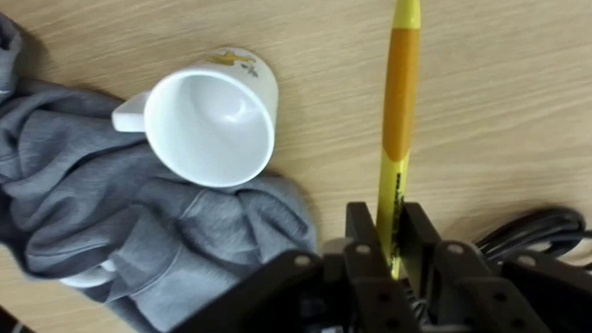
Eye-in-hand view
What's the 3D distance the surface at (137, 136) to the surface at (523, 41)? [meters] Straight line: 0.324 meters.
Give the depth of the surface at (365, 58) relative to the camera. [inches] The depth is 14.1 inches.
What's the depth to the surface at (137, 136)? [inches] The surface at (137, 136) sits about 14.6 inches away.
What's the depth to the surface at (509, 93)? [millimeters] It's 360 millimeters away.
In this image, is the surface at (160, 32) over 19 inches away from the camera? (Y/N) N
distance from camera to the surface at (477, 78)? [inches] Depth: 14.1 inches.
